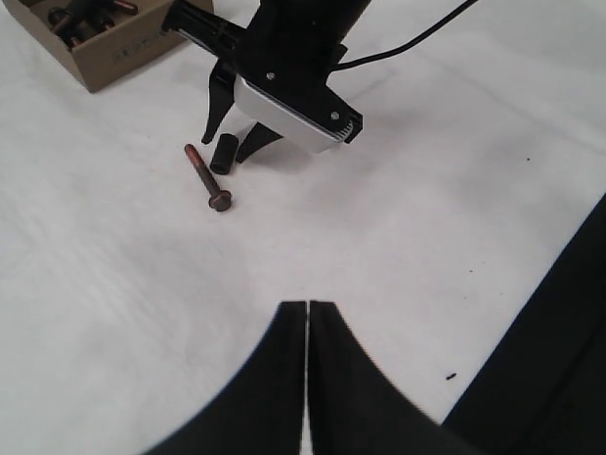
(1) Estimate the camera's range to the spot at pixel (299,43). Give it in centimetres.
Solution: approx. 27.6 centimetres
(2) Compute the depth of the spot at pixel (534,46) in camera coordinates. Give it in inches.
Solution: approx. 20.0 inches
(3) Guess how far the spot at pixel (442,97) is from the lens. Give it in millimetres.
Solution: approx. 470 millimetres
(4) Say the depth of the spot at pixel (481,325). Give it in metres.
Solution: approx. 0.369 metres
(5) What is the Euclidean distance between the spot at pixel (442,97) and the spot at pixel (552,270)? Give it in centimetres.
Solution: approx. 19.1 centimetres
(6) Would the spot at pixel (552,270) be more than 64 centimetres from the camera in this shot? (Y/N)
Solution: N
